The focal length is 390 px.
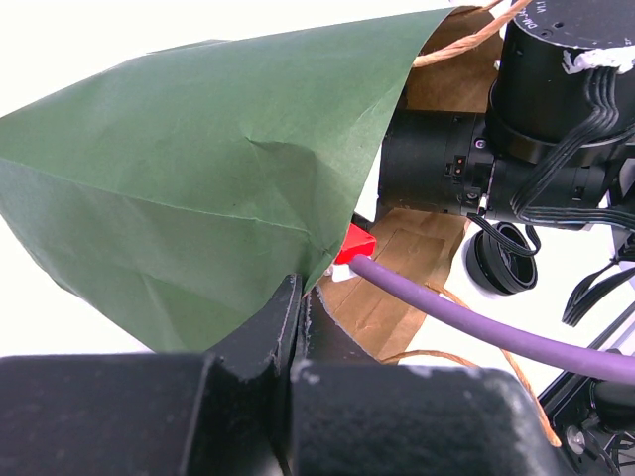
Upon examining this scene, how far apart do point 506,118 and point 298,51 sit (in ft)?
0.30

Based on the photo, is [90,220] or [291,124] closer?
[291,124]

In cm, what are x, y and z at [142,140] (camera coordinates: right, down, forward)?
(-7.0, -4.1, 15.7)

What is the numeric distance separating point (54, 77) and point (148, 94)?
27.6 centimetres

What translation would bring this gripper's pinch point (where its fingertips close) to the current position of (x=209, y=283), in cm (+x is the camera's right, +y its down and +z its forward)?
(-3.7, -0.1, 0.6)

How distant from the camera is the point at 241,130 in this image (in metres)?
0.13

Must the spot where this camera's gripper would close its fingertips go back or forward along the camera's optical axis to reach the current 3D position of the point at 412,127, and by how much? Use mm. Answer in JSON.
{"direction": "forward", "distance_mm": 48}

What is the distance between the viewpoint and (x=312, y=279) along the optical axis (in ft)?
0.44

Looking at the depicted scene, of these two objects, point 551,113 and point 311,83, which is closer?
point 311,83

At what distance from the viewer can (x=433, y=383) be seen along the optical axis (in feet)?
0.10

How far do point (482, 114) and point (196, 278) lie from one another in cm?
15.2

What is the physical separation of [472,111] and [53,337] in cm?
32.3

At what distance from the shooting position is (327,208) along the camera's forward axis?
12.4 centimetres

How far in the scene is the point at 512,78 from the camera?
0.15 metres

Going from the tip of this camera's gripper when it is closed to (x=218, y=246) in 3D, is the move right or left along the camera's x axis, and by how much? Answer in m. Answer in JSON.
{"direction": "left", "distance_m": 0.030}

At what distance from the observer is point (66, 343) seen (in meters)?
0.29

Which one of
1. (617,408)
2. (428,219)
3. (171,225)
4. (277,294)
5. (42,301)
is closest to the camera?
(277,294)

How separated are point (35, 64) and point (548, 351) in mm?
455

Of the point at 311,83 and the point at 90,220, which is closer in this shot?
the point at 311,83

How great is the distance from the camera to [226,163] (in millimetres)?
135

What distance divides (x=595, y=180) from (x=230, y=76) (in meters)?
0.16

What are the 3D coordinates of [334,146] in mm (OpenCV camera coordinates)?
(6, -29, 118)

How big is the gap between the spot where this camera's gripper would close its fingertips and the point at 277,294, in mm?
27

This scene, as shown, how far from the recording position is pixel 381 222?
261 mm

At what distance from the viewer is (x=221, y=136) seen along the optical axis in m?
0.14

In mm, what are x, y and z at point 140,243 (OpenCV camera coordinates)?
(-75, 0, 166)

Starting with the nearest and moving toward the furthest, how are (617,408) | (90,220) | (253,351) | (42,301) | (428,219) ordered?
(253,351) → (90,220) → (428,219) → (42,301) → (617,408)
